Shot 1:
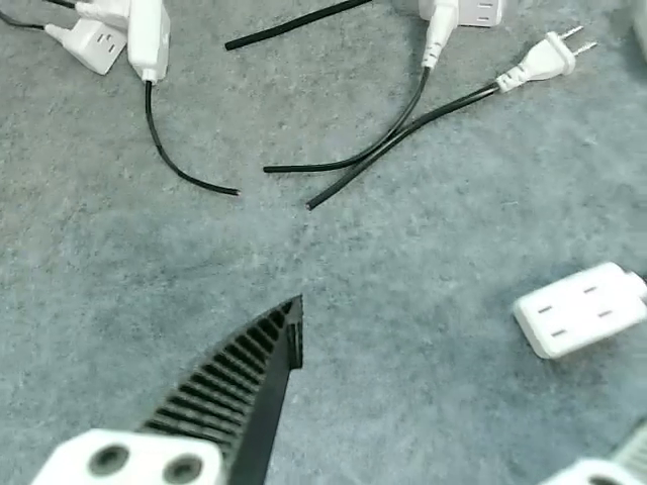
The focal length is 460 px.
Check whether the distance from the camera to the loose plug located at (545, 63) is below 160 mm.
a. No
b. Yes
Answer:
a
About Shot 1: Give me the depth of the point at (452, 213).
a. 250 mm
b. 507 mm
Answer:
a
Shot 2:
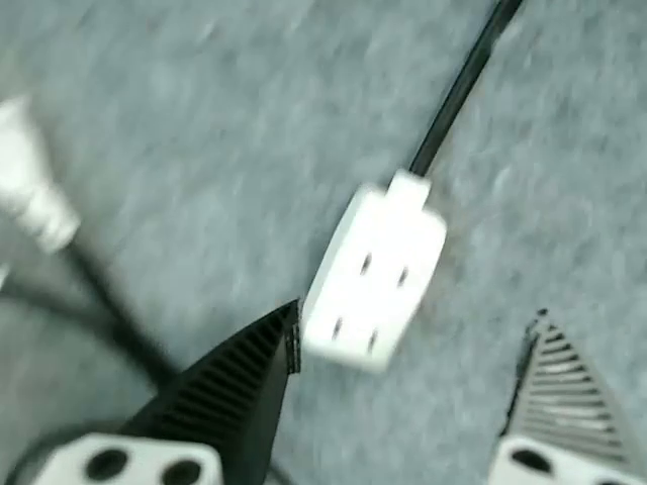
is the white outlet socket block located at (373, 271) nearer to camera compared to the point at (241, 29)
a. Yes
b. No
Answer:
b
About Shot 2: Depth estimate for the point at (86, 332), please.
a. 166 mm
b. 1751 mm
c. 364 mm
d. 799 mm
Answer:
a
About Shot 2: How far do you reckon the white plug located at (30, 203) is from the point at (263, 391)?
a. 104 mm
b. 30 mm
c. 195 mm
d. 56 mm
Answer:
a
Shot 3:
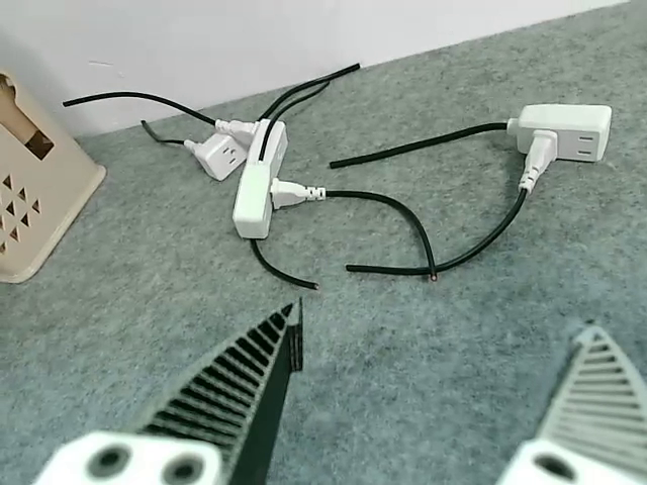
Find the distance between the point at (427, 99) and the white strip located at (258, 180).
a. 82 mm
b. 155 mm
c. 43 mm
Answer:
b
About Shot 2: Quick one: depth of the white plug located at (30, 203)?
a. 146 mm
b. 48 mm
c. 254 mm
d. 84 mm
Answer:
a
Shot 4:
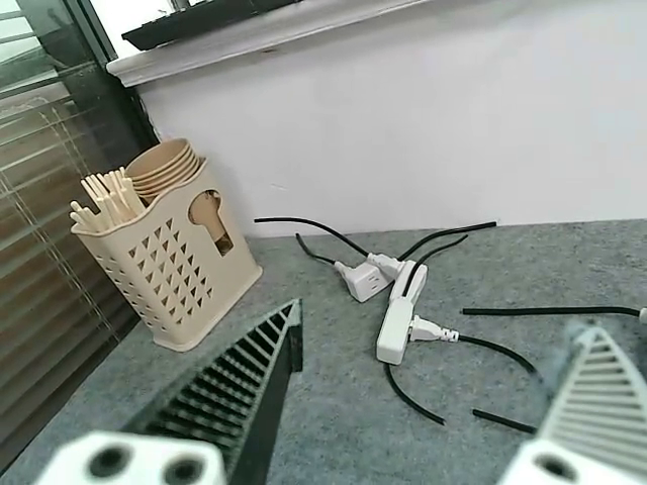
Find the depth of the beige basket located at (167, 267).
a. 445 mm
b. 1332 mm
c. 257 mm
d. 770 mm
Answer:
a
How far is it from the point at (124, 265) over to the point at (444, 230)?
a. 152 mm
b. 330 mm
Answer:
b
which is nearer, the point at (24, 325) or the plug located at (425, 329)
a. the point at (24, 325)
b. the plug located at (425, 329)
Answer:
b
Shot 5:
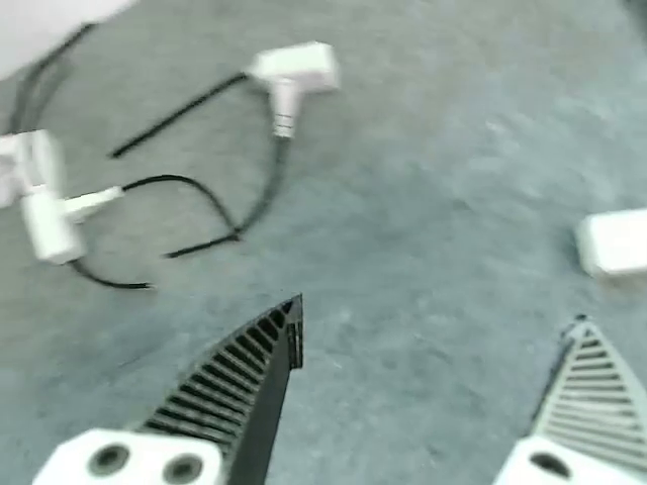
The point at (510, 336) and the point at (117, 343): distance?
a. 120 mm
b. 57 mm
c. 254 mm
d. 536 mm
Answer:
c
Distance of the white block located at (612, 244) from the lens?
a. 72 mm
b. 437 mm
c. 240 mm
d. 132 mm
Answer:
c
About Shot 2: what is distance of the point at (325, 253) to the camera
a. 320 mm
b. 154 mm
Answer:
b
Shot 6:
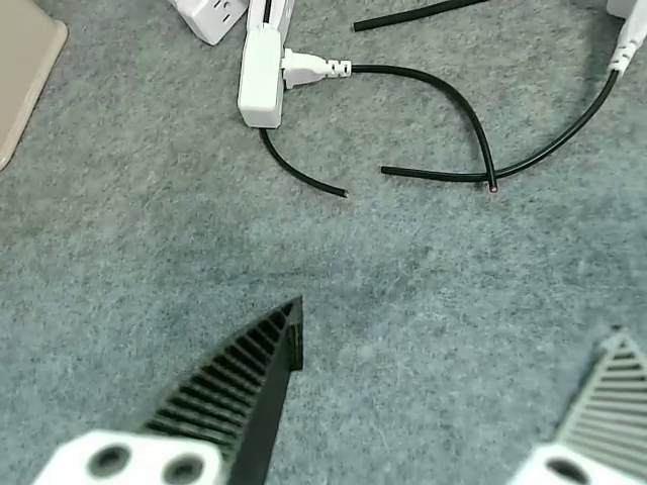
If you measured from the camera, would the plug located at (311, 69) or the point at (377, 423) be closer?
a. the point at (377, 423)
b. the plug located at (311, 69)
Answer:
a
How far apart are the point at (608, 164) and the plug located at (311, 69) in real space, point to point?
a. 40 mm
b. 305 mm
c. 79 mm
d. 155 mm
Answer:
d
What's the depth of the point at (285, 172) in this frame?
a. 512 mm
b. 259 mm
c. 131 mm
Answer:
b
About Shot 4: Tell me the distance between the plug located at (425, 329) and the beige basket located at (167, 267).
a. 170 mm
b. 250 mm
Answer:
b
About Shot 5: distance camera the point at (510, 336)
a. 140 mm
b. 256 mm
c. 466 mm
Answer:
b
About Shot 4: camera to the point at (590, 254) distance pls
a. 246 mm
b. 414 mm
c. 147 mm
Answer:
b
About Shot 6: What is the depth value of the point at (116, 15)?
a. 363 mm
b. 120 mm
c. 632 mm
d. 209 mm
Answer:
a
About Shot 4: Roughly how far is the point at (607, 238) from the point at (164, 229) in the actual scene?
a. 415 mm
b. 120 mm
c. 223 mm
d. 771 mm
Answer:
a
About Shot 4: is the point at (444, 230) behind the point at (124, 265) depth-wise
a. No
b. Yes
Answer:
b
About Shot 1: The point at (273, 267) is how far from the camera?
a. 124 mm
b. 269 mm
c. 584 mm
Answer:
b
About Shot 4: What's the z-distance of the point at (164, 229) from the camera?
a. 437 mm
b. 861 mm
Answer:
a
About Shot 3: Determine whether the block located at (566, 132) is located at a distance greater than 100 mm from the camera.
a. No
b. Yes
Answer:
b
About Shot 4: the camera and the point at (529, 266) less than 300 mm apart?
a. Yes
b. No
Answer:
b
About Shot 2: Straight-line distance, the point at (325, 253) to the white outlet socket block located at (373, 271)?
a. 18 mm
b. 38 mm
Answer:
a
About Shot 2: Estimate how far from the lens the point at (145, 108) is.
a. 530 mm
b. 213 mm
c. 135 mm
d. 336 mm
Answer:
c
